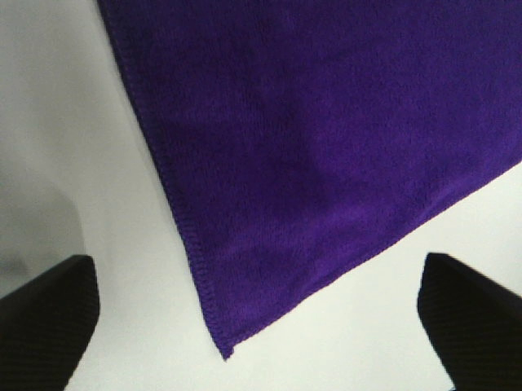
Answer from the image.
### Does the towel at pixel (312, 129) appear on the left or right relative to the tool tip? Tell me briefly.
Hmm, right.

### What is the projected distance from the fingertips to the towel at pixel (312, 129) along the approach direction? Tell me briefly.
Around 66 mm forward.

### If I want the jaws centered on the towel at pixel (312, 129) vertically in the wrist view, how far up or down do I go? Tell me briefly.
Moving 30 mm up aligns it.

